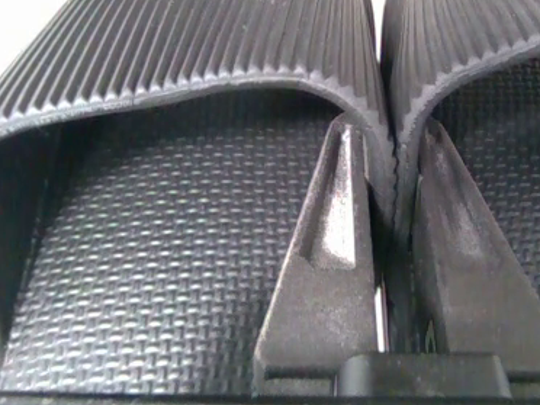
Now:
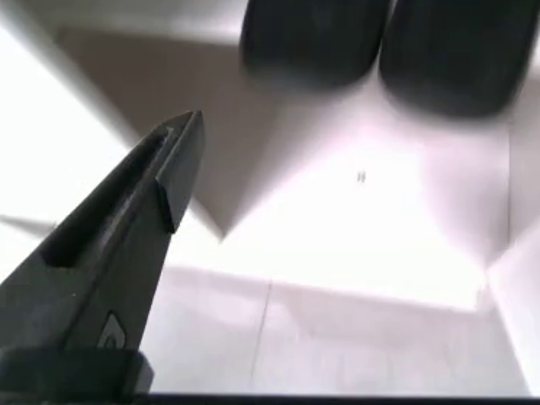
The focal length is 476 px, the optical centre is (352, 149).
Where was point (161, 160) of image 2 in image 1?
on the gripper
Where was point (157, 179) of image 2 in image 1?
on the gripper
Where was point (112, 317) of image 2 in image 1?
on the gripper
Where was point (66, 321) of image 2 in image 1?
on the gripper
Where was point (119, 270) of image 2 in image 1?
on the gripper
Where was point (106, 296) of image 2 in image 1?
on the gripper
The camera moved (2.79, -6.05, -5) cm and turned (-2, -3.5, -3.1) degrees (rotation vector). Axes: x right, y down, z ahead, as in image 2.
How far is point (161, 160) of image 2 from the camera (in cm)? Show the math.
Match in image 1: it moves with the camera, so can't triangulate
Estimated depth ≈ 9.9 cm
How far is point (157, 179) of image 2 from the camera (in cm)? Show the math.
Match in image 1: it moves with the camera, so can't triangulate
Estimated depth ≈ 9.4 cm
